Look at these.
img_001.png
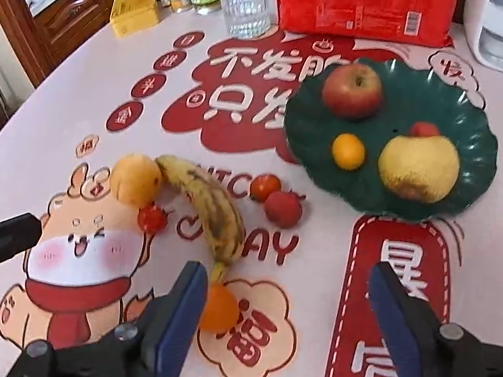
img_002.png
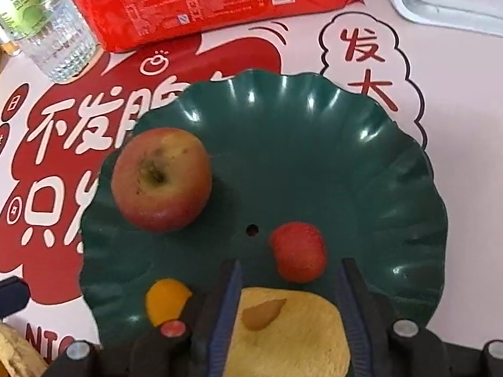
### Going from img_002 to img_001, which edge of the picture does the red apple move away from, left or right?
Left

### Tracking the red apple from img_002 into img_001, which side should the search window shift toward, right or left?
Right

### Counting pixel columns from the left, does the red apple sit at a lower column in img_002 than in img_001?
Yes

